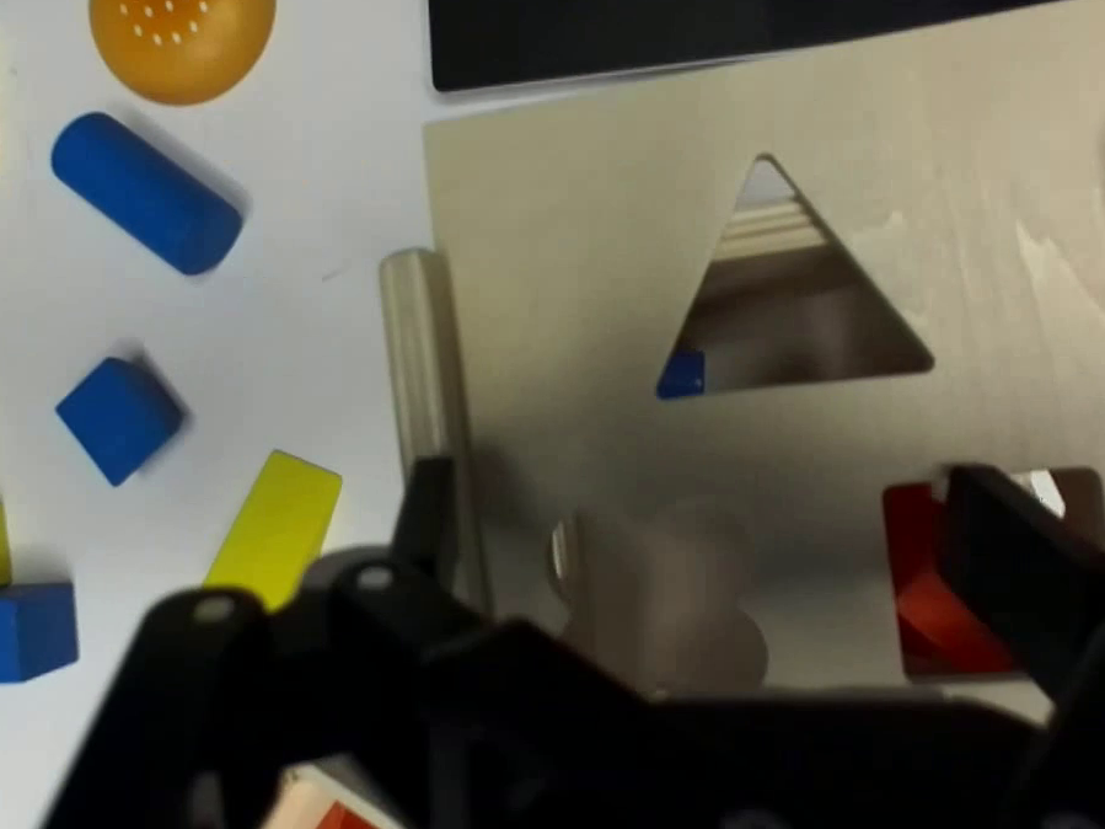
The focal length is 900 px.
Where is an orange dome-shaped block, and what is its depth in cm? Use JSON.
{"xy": [183, 20], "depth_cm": 31.3}
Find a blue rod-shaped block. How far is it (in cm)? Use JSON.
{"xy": [148, 192], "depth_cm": 30.4}
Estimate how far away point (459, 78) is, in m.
0.302
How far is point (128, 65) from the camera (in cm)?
32.4
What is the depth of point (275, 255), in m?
0.324
